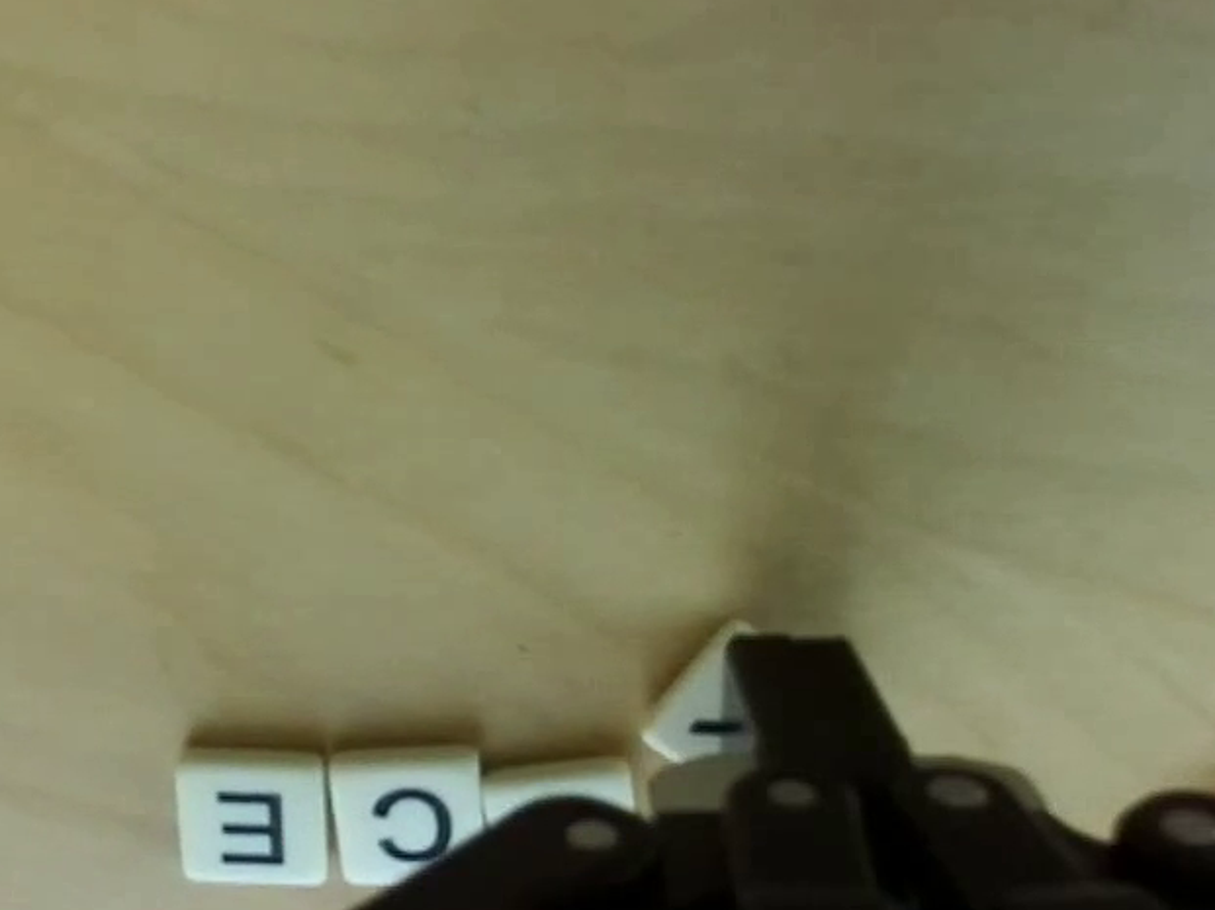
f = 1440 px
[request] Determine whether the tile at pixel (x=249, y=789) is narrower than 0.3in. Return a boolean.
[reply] false
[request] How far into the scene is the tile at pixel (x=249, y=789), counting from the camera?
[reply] about 7in
